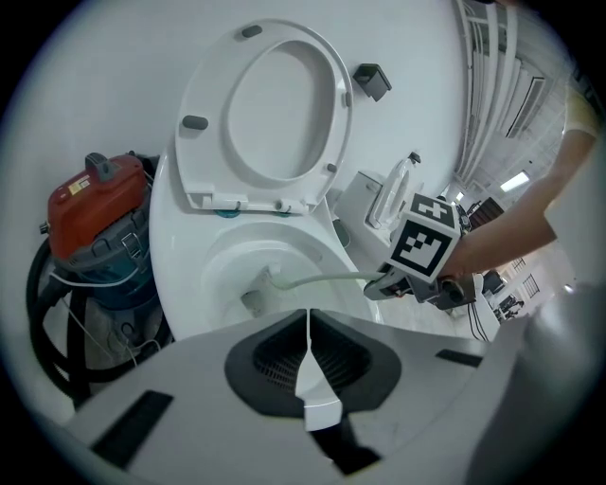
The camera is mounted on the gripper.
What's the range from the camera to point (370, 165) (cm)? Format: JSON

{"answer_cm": 99.1}

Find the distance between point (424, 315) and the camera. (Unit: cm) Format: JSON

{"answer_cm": 113.8}

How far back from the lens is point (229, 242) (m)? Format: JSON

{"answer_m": 0.284}

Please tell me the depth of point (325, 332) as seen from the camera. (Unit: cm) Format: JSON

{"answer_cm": 8.4}

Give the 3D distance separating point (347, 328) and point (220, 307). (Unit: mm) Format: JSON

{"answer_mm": 255}

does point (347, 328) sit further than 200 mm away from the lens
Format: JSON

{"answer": false}

